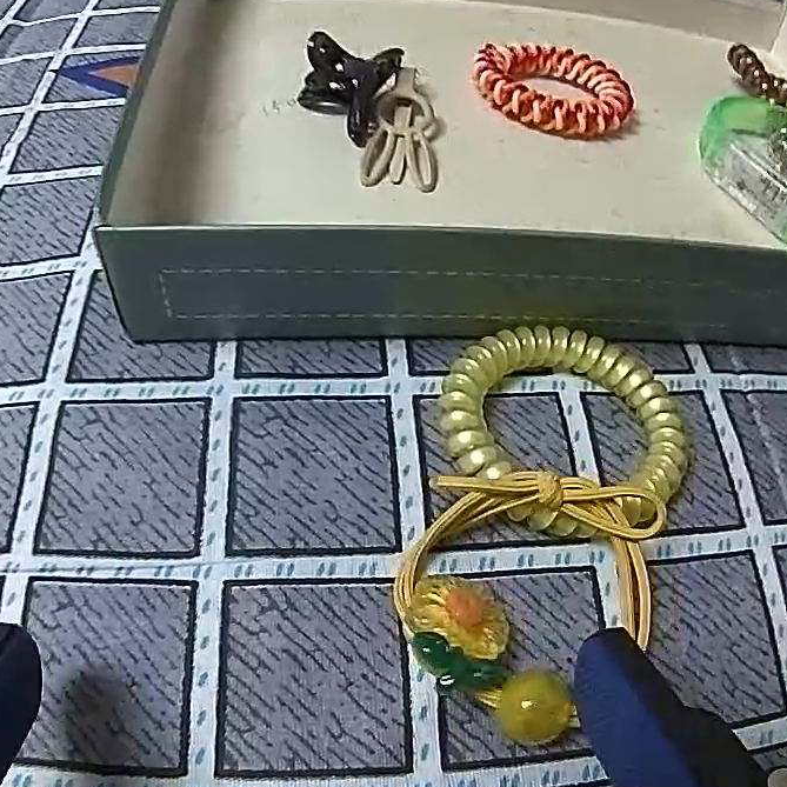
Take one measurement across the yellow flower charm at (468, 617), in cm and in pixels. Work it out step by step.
Actual size ≈ 1.9 cm
Edge pixels: (414, 592), (509, 637)
Apparent size = sqrt((509 - 414)^2 + (637 - 592)^2) = 105 px
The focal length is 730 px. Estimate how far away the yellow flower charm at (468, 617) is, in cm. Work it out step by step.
Distance from the camera = focal length * actual size / apparent size = 730 * 1.9 / 105 = 13.2 cm
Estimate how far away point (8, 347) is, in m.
0.17
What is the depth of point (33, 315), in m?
0.17
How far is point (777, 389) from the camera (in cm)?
15.9
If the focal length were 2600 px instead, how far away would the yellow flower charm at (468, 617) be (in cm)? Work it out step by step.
Distance from the camera = focal length * actual size / apparent size = 2600 * 1.9 / 105 = 47.0 cm
